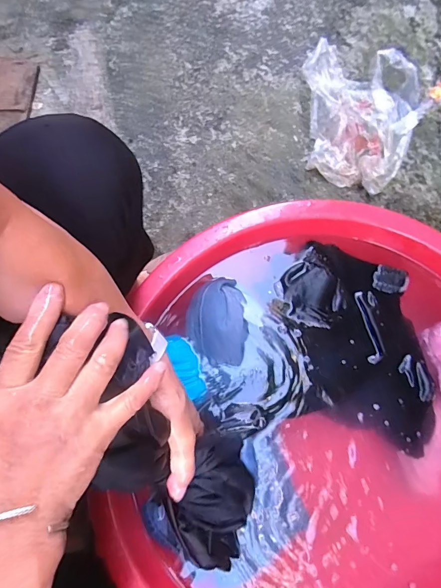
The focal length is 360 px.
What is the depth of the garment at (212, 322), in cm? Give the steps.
Endpoints: (219, 277), (219, 364)
Actual size ≈ 13.8 cm
Size in pixels = 364 − 277 = 87 px
Distance = focal length × actual size / size in pixels = 360 × 13.8 / 87 = 57.1 cm
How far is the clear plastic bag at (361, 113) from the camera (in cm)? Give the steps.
Endpoints: (379, 50), (378, 193)
Actual size ≈ 31.3 cm
Size in pixels = √((379 − 378)² + (193 − 50)²) = 143 px
Distance = focal length × actual size / size in pixels = 360 × 31.3 / 143 = 78.8 cm
